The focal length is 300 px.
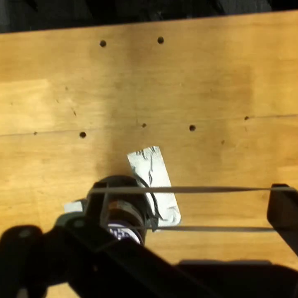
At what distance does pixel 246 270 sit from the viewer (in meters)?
0.096

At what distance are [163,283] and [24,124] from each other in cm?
40.4

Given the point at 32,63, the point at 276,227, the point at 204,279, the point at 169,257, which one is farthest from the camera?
the point at 169,257

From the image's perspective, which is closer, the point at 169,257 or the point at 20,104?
the point at 20,104

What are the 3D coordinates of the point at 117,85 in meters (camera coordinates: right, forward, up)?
(-0.044, 0.427, 0.089)

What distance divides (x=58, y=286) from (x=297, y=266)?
375 millimetres

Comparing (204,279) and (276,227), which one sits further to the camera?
(276,227)

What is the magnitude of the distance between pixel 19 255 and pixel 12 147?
38.0cm

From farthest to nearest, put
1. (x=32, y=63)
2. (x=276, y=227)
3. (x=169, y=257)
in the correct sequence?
(x=169, y=257) > (x=32, y=63) > (x=276, y=227)

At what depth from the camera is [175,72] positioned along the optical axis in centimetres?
42.6

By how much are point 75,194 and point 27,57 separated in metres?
0.209

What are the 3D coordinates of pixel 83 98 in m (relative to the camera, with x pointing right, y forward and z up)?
(-0.093, 0.428, 0.072)

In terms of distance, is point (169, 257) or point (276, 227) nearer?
point (276, 227)

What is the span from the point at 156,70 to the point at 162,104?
4.9cm

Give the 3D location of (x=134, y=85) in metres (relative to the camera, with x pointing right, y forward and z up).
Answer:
(-0.020, 0.427, 0.089)

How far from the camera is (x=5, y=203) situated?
450 mm

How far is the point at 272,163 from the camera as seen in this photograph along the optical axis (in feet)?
1.490

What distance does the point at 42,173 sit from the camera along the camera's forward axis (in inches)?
17.51

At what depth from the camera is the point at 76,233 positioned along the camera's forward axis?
108mm

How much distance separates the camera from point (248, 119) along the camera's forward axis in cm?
44.2

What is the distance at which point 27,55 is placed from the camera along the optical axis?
0.415m

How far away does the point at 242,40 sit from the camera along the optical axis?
0.421 m

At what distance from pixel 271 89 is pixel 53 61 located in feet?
1.008
